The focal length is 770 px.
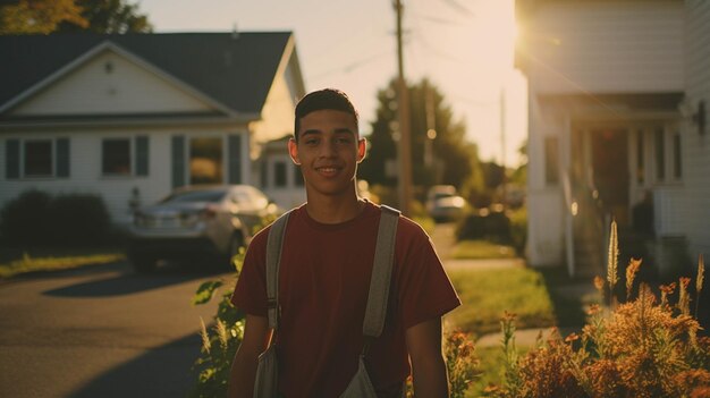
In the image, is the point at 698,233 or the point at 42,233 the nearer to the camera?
the point at 698,233

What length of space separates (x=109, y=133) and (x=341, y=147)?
24.4 metres

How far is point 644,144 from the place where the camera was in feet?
53.9

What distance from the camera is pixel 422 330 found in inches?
99.4

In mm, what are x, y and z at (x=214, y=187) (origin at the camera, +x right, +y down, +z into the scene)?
(-2860, -232, 15625)

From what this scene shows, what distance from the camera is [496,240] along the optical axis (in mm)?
26094

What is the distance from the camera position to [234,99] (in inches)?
1041

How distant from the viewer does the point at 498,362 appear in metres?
6.67

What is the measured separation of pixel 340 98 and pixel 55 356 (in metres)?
5.81

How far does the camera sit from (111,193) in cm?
2547

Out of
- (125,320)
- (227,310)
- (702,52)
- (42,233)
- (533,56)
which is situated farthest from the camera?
(42,233)

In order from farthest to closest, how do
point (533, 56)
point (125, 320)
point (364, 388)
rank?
point (533, 56)
point (125, 320)
point (364, 388)

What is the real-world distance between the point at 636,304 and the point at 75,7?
15.4 m

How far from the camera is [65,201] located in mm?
23578

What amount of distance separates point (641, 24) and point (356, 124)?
13865 mm

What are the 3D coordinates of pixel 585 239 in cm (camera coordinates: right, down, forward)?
(436, 77, 1445)

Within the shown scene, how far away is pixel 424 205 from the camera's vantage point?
5591 centimetres

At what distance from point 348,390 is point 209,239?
11.8 meters

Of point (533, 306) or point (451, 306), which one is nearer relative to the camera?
point (451, 306)

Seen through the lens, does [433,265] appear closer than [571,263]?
Yes

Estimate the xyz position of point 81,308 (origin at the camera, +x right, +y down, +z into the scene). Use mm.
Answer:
(-3677, 1477, 10273)

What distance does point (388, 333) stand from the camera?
2.65 m

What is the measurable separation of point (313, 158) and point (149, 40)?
29752 millimetres
